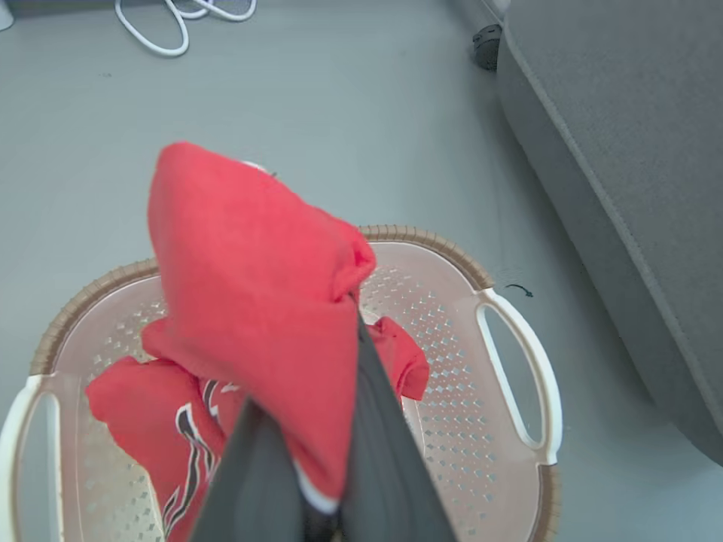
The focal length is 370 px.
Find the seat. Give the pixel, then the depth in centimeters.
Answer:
(676,189), 30.9 centimeters

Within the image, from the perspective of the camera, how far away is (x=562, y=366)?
1.426ft

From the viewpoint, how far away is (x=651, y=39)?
301 mm

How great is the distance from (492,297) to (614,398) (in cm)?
29.4

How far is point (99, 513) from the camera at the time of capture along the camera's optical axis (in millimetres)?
208

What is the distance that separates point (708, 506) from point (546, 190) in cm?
39.6

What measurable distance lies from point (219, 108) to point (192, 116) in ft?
0.116

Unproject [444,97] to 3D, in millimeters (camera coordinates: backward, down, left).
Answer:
(-541, -255, -122)

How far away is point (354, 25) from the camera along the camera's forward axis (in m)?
0.550

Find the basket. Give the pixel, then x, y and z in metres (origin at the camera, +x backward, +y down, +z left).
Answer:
(428,241), at (-0.266, -0.021, -0.047)

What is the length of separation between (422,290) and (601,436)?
29.5 cm

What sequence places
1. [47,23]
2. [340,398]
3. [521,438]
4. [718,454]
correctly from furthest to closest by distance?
[47,23] → [718,454] → [521,438] → [340,398]

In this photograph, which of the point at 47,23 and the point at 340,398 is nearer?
the point at 340,398

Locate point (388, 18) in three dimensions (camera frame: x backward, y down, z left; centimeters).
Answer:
(-57.2, -40.3, -4.4)

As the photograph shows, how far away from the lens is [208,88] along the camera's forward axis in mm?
449

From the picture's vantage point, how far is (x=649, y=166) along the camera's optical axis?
0.324 metres

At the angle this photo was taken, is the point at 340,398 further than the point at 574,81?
No

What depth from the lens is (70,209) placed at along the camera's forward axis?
35.9cm

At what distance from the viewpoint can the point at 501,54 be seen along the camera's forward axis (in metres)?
0.454

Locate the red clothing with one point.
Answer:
(254, 301)
